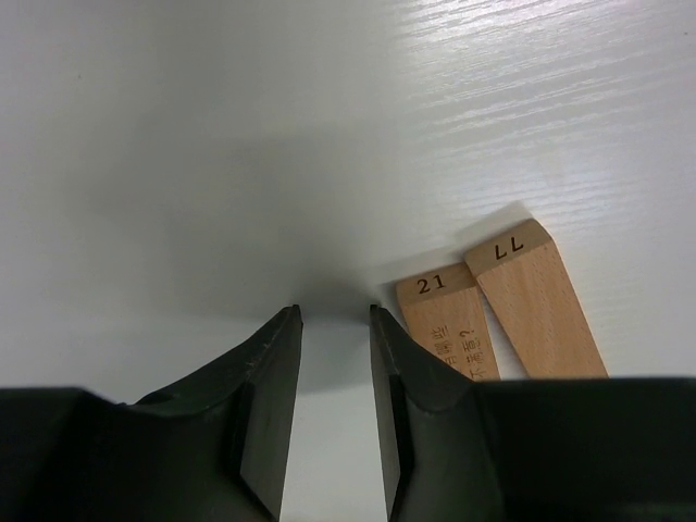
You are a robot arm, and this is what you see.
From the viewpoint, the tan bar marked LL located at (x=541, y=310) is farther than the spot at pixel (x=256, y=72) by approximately 2.4 centimeters.
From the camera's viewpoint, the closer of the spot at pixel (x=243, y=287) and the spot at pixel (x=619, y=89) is the spot at pixel (x=619, y=89).
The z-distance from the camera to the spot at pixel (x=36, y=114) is 11.4 centimeters.
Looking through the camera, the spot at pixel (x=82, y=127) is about 11.6 centimeters away.
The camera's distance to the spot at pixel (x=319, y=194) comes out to 12.7 centimeters.
